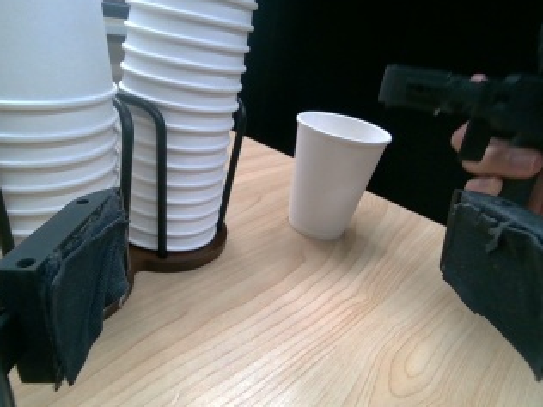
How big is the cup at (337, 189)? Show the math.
Real span ≈ 12.4 cm
Endpoints: (333, 237), (345, 117)
Span in the image = √((345 − 333)² + (237 − 117)²) = 121 px
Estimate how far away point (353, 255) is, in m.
0.357
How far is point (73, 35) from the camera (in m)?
0.169
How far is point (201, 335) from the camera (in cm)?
24.2
